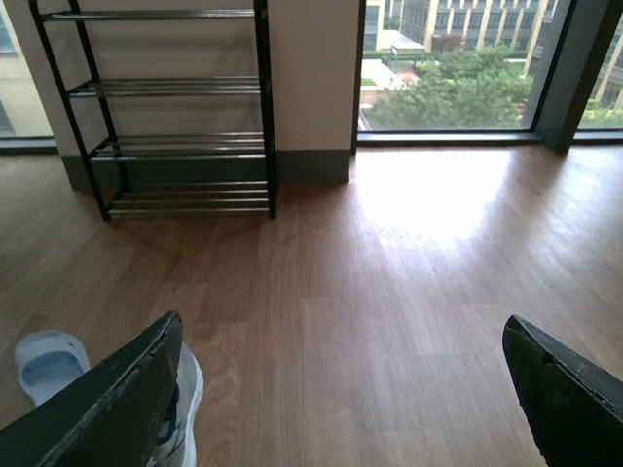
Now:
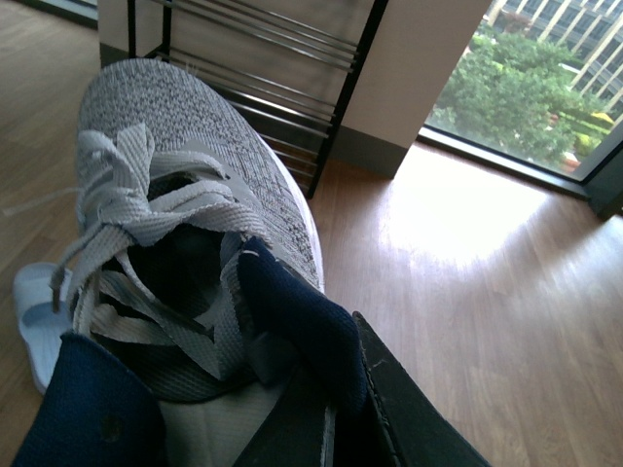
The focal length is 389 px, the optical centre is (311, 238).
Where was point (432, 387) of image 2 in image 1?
hidden
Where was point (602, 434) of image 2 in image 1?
out of view
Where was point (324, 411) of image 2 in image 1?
on the gripper
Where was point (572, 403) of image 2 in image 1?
out of view
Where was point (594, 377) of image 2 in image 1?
out of view
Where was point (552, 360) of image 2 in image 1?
out of view
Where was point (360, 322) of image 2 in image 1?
on the gripper
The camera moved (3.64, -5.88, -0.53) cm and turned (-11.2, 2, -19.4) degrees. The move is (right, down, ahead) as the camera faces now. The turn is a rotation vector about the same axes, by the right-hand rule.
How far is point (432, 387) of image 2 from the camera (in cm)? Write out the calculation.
Match in image 1: hidden, so can't triangulate
Depth ≈ 75.9 cm
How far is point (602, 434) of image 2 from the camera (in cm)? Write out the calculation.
Match in image 1: out of view, so can't triangulate
Depth ≈ 81.4 cm
